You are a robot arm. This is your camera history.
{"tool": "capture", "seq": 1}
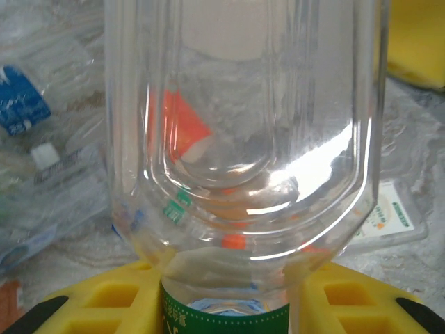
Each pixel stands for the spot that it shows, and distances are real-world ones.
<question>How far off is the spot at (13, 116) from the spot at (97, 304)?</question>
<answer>29.0 centimeters</answer>
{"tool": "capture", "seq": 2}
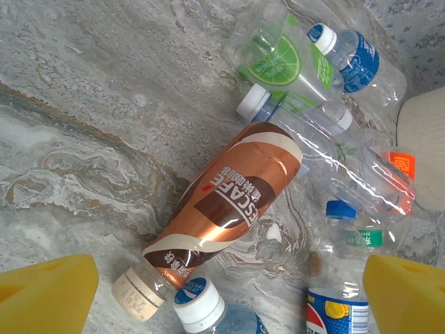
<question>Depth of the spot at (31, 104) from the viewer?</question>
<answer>17.0 centimeters</answer>
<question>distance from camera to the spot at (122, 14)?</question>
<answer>21.0 centimeters</answer>
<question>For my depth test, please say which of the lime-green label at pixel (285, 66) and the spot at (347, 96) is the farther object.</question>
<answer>the spot at (347, 96)</answer>
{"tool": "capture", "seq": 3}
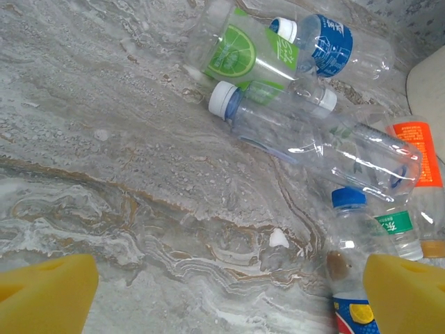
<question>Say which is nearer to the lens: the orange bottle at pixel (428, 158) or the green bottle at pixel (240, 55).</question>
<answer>the green bottle</answer>
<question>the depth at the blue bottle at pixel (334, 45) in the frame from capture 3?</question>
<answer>29.6 centimeters</answer>
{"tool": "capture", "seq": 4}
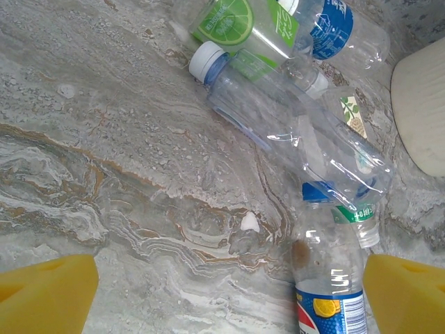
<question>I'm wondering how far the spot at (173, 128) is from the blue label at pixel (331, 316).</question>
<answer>19.8 centimeters</answer>
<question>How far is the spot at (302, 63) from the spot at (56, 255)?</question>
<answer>24.3 centimeters</answer>
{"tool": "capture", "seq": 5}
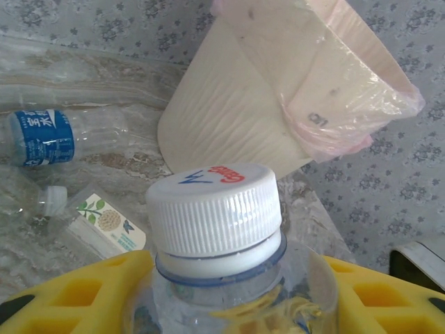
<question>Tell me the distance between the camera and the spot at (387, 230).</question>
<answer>62.1 centimeters</answer>
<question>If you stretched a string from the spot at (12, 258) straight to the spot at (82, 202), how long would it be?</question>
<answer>8.5 centimeters</answer>
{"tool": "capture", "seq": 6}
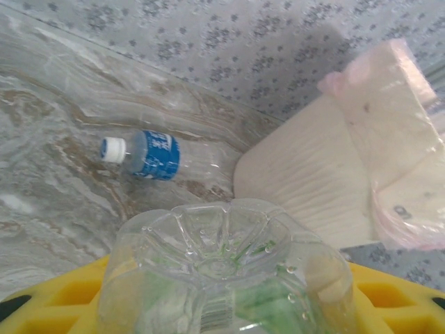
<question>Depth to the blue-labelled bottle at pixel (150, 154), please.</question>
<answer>33.1 centimeters</answer>
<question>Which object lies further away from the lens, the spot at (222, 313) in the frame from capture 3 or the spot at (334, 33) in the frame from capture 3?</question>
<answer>the spot at (334, 33) in the frame from capture 3</answer>
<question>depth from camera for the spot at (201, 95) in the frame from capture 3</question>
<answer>27.0 centimeters</answer>
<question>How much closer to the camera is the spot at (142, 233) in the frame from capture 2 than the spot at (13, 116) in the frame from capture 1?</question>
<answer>7.0 centimeters</answer>
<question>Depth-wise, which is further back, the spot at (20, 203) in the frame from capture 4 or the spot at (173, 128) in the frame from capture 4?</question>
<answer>the spot at (173, 128) in the frame from capture 4</answer>
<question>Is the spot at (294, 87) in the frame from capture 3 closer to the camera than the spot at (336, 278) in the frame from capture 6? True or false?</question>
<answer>false</answer>
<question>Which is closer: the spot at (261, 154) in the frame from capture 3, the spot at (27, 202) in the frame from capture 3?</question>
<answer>the spot at (27, 202) in the frame from capture 3</answer>
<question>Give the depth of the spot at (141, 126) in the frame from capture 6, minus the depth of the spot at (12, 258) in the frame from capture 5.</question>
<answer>14.7 centimeters</answer>
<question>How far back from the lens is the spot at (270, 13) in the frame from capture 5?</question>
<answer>24.8 centimeters</answer>
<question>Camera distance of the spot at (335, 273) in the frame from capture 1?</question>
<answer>7.3 centimeters</answer>
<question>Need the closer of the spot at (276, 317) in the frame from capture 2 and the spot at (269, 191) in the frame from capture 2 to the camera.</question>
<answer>the spot at (269, 191) in the frame from capture 2</answer>
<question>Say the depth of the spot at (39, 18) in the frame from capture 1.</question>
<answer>38.7 centimeters</answer>
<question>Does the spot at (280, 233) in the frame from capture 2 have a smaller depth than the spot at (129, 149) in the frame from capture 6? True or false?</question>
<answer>true</answer>
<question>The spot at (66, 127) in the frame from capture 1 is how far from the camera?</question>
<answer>32.5 centimeters</answer>
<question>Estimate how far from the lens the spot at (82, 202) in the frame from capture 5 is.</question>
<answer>27.5 centimeters</answer>
